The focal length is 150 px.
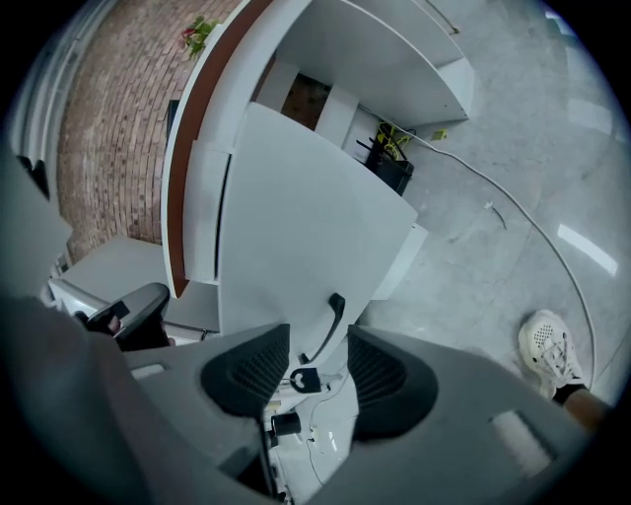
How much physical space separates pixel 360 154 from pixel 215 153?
2.813 ft

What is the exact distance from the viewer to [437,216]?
502 mm

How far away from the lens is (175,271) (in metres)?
0.278

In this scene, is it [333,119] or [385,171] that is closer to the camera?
[333,119]

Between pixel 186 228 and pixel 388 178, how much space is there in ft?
2.913

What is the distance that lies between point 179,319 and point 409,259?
36.79 inches

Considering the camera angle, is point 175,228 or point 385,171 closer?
point 175,228

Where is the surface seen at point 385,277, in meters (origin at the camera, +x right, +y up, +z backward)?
(0.299, -0.104, -0.580)

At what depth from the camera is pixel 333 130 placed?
0.667 metres

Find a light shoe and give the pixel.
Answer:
[551, 346]

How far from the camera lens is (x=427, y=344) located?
0.210 feet

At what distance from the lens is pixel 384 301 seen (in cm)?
67.9

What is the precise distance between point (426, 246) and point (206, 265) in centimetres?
76.5

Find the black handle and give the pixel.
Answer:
(334, 322)

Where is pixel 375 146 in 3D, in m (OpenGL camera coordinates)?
(0.387, 0.658, -0.790)

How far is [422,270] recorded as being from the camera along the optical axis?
1.744 feet

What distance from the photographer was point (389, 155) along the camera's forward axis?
67.7 centimetres

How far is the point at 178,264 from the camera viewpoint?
296mm

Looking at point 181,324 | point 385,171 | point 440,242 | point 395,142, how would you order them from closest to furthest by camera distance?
point 181,324, point 440,242, point 395,142, point 385,171
